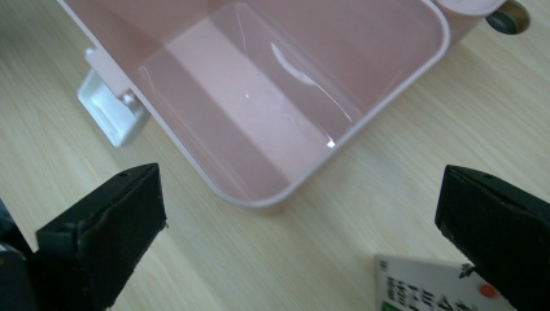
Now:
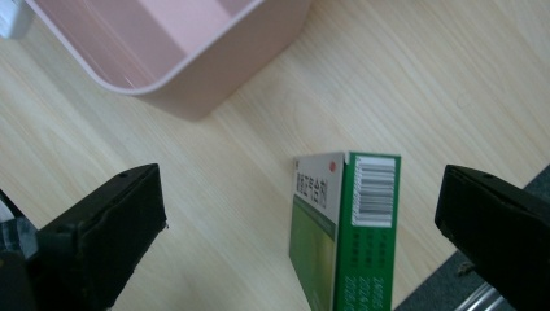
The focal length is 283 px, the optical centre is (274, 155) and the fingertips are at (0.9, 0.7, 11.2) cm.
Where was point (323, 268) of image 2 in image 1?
out of view
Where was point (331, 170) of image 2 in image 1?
[485, 295]
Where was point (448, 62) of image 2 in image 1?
[524, 148]
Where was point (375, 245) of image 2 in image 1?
out of view
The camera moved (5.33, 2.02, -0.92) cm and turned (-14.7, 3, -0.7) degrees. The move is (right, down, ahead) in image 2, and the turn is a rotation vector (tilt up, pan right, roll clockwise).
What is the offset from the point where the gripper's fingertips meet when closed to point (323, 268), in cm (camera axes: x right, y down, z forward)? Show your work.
In image 1: out of view, so can't triangulate
Estimated depth: about 14.2 cm
Right of the camera = (x - centre x) * depth / focal length = (323 - 274) * 14.2 / 283 = 2.5 cm
Down from the camera = (y - centre y) * depth / focal length = (268 - 155) * 14.2 / 283 = 5.7 cm
From the fingertips = (right, down, depth) - fingertips = (2.5, 5.7, 14.2) - (0.9, 0.7, 11.2) = (1.6, 5.0, 3.0) cm
If I closed now, would that point be between the fingertips? no
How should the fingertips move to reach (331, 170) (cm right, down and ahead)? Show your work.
In image 1: (485, 295)
Lens distortion: small
With the camera's turn undone = (485, 295) rotated by (14.7, -3, 0.7) degrees = (445, 212)
Disparity in x = 445 - 331 = 114 px
Pixels from centre = 445 - 274 = 171 px
Depth = (focal length * move right - pixels from centre * move ahead) / disparity = (283 * 5.33 - 171 * (-0.92)) / 114 = (1508.39 - (-157.32)) / 114 = 1665.71 / 114 = 14.6 cm
Right of the camera = (x - centre x) * depth / focal length = (331 - 274) * 14.6 / 283 = 2.9 cm
Down from the camera = (y - centre y) * depth / focal length = (170 - 155) * 14.6 / 283 = 0.8 cm
From the fingertips = (right, down, depth) - fingertips = (2.9, 0.8, 14.6) - (0.9, 0.7, 11.2) = (2.0, 0.1, 3.4) cm
If I closed now, would that point be between the fingertips? no
